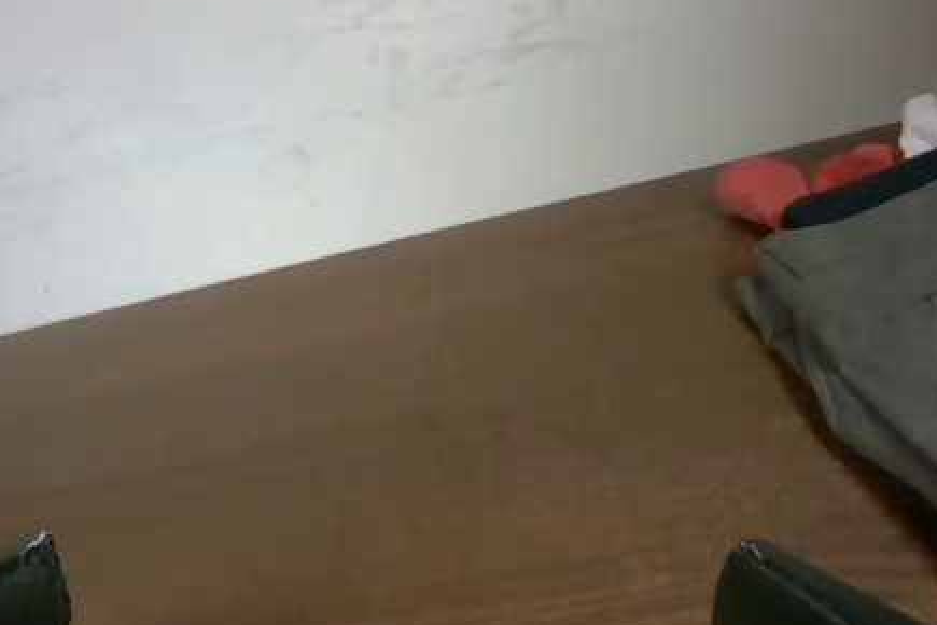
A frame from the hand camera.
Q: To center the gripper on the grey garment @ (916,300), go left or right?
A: right
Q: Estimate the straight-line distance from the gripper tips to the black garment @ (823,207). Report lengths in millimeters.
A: 436 mm
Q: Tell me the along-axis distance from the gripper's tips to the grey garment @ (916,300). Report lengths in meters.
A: 0.228 m
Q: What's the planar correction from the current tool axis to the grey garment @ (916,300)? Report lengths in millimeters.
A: right: 245 mm / down: 57 mm
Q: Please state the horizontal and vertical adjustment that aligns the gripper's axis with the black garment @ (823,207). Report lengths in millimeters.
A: right: 263 mm / down: 45 mm
